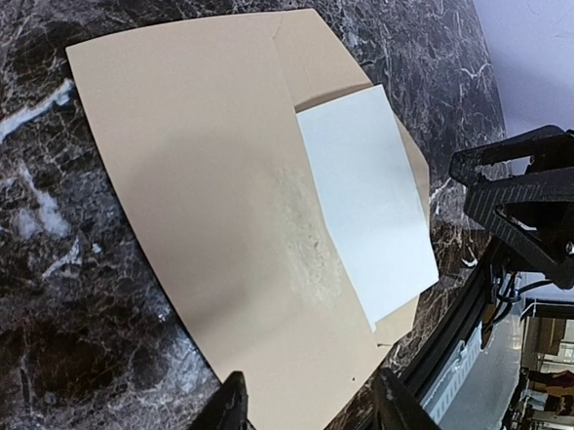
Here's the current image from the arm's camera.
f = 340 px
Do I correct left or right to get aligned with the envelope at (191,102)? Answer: Pretty sure it's left.
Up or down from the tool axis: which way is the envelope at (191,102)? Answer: It's up in the gripper's frame.
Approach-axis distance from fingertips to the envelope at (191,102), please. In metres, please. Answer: It's 0.062 m.
